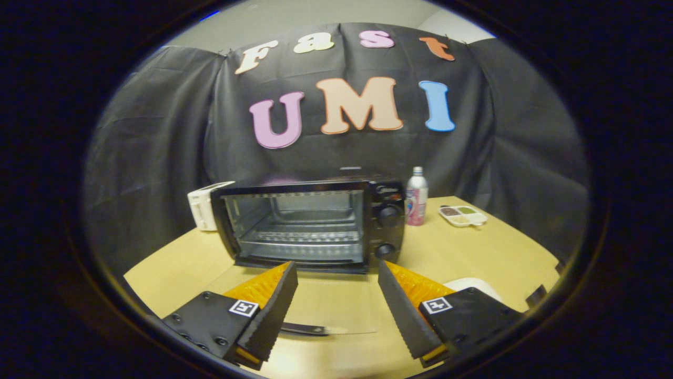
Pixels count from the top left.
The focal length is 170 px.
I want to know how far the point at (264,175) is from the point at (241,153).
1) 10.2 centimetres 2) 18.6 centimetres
2
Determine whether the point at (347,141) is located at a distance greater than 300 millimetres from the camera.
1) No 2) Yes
2
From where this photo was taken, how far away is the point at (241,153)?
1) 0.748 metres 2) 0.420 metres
1
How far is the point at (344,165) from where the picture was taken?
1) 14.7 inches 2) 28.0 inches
2
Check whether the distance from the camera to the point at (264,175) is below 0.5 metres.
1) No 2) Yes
1
